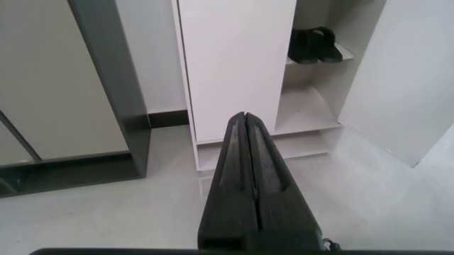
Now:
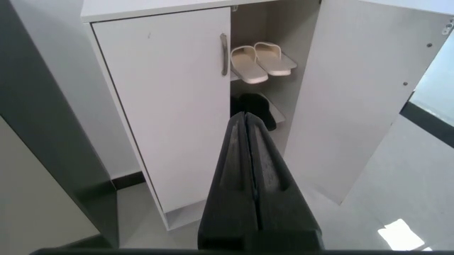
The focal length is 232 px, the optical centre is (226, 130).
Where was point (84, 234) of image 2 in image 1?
[113, 147]
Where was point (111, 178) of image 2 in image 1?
[147, 112]
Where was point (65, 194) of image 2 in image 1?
[103, 83]
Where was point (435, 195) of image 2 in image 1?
out of view
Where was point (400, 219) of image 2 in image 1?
out of view
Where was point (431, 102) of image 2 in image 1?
out of view
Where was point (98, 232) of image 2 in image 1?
[128, 149]
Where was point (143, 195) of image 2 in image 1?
[177, 137]
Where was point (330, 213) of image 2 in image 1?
[392, 188]
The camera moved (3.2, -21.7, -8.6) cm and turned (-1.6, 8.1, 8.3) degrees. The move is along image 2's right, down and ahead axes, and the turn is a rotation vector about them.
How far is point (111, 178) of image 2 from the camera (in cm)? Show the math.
Same point in image 1: (147, 112)
Lens distortion: small
With the camera's turn undone = (147, 112) rotated by (1.6, -8.1, -8.3) degrees = (106, 119)
Parallax in y = 119 - 178 = -59 px
Pixels from centre = 119 - 130 = -11 px
Depth = (focal length * move down - pixels from centre * move ahead) / parallax = (232 * (-21.7) - (-11) * (-8.6)) / (-59) = (-5034.4 - 94.6) / (-59) = -5129 / (-59) = 86.9 cm
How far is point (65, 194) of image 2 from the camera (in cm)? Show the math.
Same point in image 1: (103, 83)
Lens distortion: small
With the camera's turn undone = (103, 83) rotated by (1.6, -8.1, -8.3) degrees = (50, 94)
Parallax in y = 94 - 194 = -100 px
Pixels from centre = 94 - 130 = -36 px
Depth = (focal length * move down - pixels from centre * move ahead) / parallax = (232 * (-21.7) - (-36) * (-8.6)) / (-100) = (-5034.4 - 309.6) / (-100) = -5344 / (-100) = 53.4 cm
